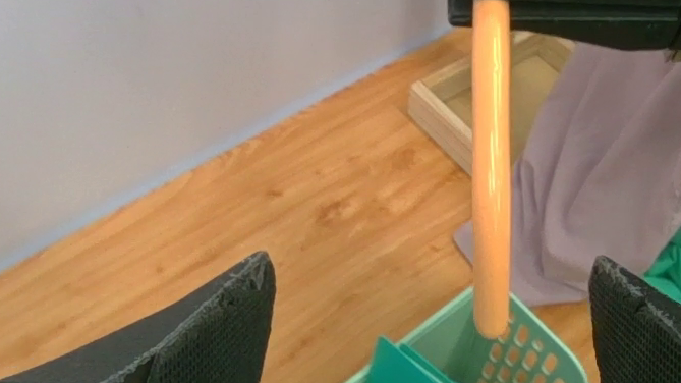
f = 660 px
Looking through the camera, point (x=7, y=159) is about six hundred fifty-nine millimetres away.
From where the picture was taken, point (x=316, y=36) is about eight hundred two millimetres away.
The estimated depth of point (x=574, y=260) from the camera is six hundred seven millimetres.
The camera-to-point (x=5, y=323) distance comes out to six hundred ninety-eight millimetres.
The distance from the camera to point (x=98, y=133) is seven hundred three millimetres.
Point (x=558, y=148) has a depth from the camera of six hundred sixty-four millimetres.
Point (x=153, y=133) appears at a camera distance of seven hundred forty-seven millimetres.
